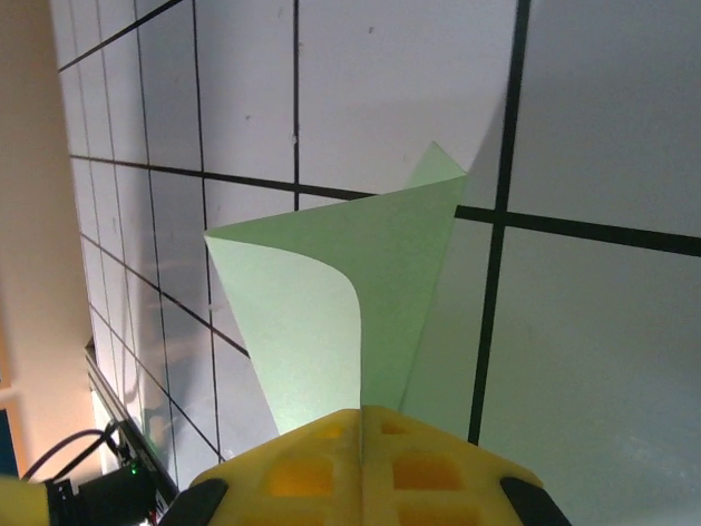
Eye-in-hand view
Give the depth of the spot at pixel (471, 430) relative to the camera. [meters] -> Maybe 0.142 m.
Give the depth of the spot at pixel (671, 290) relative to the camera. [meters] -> Maybe 0.095 m.
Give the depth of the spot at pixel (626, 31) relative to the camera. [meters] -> Maybe 0.095 m.
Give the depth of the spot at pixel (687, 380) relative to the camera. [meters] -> Maybe 0.095 m.
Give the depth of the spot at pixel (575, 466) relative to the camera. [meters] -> Maybe 0.117 m.
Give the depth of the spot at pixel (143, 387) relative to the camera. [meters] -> Maybe 0.458 m.
